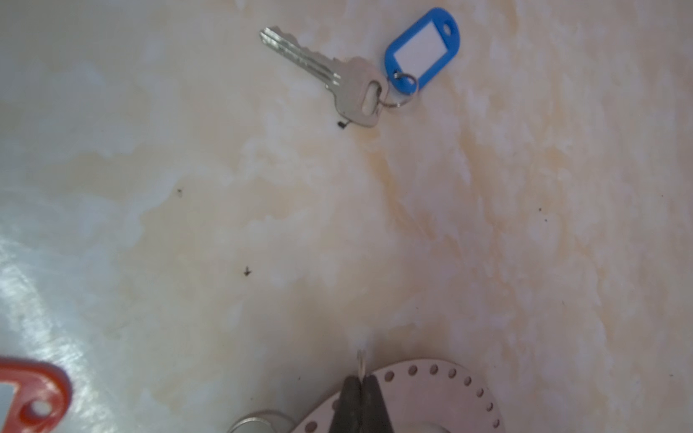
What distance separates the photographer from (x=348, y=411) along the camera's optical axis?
0.074 meters

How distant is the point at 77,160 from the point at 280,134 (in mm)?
62

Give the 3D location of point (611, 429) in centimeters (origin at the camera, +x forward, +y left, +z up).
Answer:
(17.7, -18.1, -13.6)

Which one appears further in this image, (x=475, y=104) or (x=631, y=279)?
(x=631, y=279)

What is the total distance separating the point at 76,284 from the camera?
89 mm

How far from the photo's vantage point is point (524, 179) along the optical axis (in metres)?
0.155

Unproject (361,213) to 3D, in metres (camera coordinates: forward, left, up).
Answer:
(0.121, -0.007, 0.001)

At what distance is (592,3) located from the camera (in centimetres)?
17.9

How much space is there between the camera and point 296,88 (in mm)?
114

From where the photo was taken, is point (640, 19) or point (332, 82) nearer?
point (332, 82)

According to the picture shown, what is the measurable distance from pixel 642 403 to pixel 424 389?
20.2cm

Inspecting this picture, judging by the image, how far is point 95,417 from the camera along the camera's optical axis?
0.292ft

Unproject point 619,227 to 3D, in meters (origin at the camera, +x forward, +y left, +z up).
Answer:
(0.184, -0.187, -0.007)

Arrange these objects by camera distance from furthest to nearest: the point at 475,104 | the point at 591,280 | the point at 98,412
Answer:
the point at 591,280
the point at 475,104
the point at 98,412

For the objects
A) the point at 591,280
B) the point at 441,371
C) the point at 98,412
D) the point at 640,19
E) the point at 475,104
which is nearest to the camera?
the point at 98,412

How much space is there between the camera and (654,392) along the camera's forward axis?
19.5 centimetres

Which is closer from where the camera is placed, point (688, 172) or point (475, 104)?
point (475, 104)

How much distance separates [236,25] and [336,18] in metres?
0.040

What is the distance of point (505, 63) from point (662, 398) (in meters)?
0.264

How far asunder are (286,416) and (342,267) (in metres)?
0.058

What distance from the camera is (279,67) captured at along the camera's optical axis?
0.367ft

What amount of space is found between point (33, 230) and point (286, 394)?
94mm

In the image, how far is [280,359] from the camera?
0.355 feet
